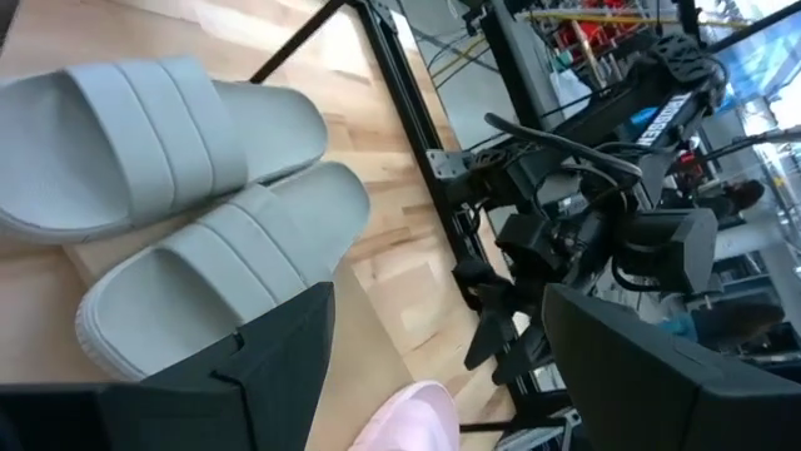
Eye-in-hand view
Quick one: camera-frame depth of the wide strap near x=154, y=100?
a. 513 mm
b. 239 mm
b
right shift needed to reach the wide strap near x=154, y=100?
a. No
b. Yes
a
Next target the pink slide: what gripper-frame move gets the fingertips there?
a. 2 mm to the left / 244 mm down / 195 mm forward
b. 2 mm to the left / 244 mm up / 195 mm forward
a
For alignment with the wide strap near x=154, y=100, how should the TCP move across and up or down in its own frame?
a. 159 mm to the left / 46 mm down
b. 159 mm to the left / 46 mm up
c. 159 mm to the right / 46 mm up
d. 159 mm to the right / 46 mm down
b
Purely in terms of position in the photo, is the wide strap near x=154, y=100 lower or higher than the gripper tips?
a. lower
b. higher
b
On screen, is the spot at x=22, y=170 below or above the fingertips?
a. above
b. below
a
